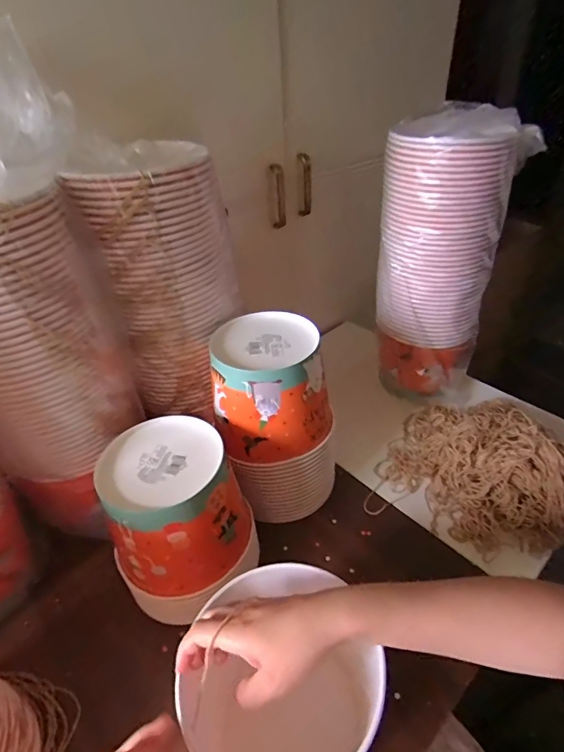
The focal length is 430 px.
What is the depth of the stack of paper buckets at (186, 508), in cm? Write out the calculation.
Edge pixels: (130, 428), (204, 605)
Physical size ≈ 21.6 cm
Apparent size = √((204 − 130)² + (605 − 428)²) = 192 px
Depth = focal length × physical size ÷ apparent size = 430 × 21.6 ÷ 192 = 48.4 cm
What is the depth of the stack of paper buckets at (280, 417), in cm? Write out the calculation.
Edge pixels: (257, 312), (290, 522)
Physical size ≈ 28.3 cm
Apparent size = √((290 − 257)² + (522 − 312)²) = 213 px
Depth = focal length × physical size ÷ apparent size = 430 × 28.3 ÷ 213 = 57.1 cm
